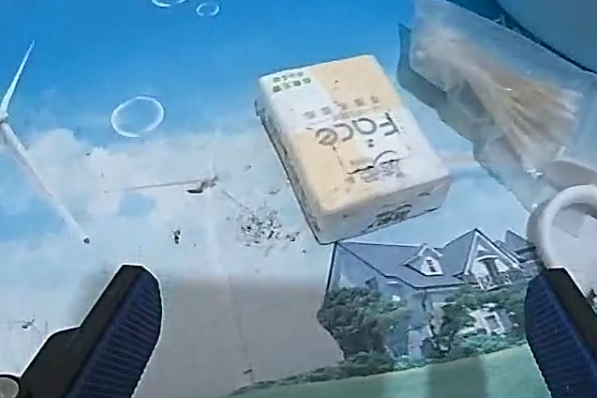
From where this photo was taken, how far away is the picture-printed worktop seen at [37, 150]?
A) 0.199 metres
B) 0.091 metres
A) 0.199 metres
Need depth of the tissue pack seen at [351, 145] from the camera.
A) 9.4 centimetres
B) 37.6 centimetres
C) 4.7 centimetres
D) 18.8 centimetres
D) 18.8 centimetres
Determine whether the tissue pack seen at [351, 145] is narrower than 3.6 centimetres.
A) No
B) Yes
A) No
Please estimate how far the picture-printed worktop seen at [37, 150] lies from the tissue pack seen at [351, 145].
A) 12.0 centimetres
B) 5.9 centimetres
A) 12.0 centimetres
